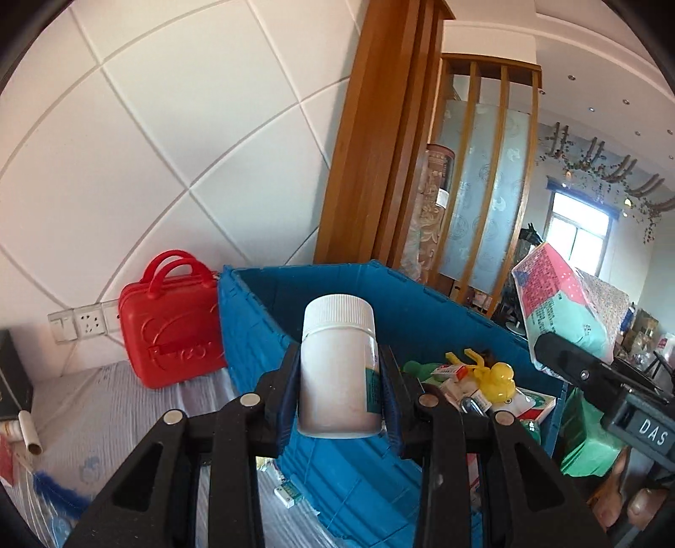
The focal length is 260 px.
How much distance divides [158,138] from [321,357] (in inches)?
24.26

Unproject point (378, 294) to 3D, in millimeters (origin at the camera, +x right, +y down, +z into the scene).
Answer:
(107, 23, 666)

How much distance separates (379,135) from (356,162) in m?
0.138

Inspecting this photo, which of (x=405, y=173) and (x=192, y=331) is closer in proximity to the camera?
(x=192, y=331)

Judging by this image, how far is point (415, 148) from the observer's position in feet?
3.117

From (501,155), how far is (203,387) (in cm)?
177.1

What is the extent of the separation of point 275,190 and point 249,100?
11.30 inches

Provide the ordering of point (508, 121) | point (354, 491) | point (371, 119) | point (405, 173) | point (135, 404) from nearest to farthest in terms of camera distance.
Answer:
point (354, 491)
point (135, 404)
point (371, 119)
point (405, 173)
point (508, 121)

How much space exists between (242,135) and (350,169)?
350 mm

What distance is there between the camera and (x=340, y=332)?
0.102 m

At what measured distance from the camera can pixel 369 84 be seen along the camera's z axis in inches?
25.76

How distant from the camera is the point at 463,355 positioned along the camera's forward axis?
483 mm

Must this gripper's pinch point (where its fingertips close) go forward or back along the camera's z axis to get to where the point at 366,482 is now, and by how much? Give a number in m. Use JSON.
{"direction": "forward", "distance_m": 0.031}

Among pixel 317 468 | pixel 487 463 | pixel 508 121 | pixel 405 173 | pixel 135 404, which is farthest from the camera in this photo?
pixel 508 121

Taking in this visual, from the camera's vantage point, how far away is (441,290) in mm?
1636

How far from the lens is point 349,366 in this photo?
0.315ft

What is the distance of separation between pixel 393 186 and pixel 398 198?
7.1 centimetres

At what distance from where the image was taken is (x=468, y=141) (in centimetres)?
125.0

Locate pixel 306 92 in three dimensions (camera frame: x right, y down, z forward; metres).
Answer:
(-0.093, -0.599, 0.636)

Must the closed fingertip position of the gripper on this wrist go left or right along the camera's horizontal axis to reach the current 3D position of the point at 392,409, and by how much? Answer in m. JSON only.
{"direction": "right", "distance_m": 0.019}

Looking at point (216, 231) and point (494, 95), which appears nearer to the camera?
point (216, 231)

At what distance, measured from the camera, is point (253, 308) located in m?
0.344

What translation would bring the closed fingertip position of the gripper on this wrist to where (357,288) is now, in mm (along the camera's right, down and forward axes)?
(55, -26, 570)

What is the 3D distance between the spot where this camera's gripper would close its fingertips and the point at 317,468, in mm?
180

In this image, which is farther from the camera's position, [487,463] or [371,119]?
[371,119]

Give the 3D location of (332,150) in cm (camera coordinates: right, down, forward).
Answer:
(-1.6, -47.4, 82.1)

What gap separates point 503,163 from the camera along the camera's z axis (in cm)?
117.4
